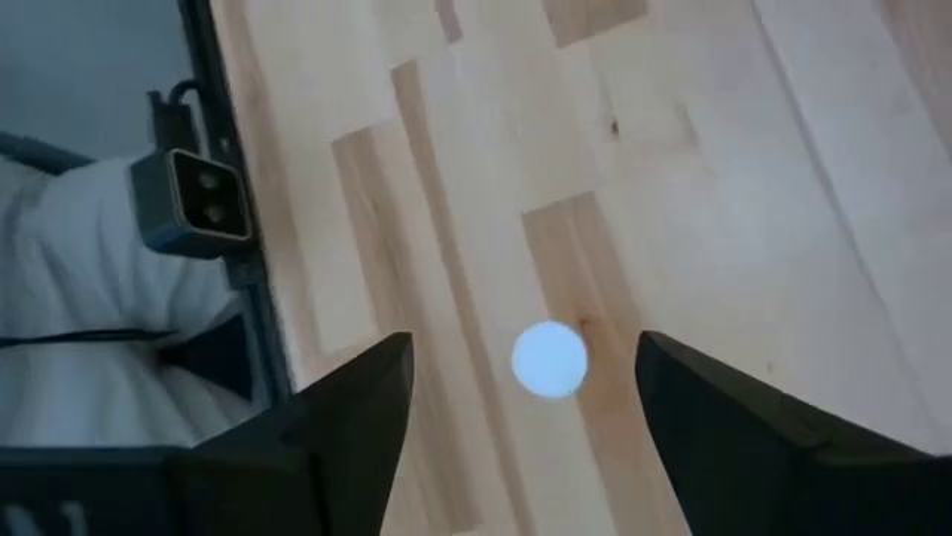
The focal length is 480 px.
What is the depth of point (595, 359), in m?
0.226
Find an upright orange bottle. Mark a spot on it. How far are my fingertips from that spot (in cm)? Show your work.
Where the fingertips would meet: at (529, 350), depth: about 10.9 cm
Upright orange bottle: at (549, 359), depth: about 17.1 cm
Ahead = object depth - fingertip depth = 17.1 - 10.9 = 6.2 cm
Right of the fingertips: about 1.3 cm
Down from the fingertips: about 1.4 cm
Distance = sqrt(ahead^2 + right^2 + down^2) = sqrt(6.2^2 + 1.3^2 + 1.4^2) = 6.5 cm
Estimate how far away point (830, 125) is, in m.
0.209
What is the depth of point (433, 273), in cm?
24.8
